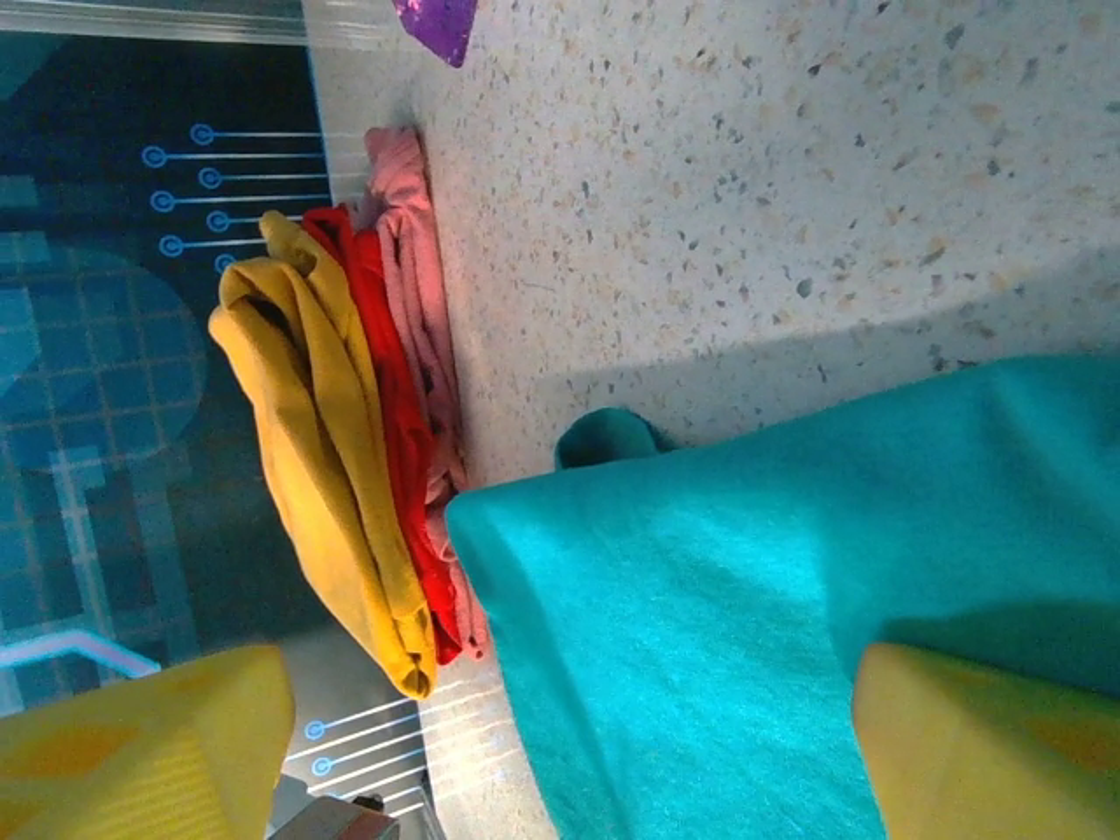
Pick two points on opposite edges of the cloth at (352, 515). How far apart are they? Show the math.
Actual size ≈ 20.1 cm
Opposite edges: (261, 260), (418, 696)
Size in the image = √((418 - 261)² + (696 - 260)²) = 463 px
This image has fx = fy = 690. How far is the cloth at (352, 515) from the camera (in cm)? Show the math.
Distance = focal length × actual size / size in the image = 690 × 20.1 / 463 = 30.0 cm
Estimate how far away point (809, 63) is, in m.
0.107
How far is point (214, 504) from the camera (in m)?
0.594
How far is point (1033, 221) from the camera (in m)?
0.081
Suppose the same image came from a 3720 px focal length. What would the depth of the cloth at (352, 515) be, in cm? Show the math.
Distance = focal length × actual size / size in the image = 3720 × 20.1 / 463 = 161.5 cm
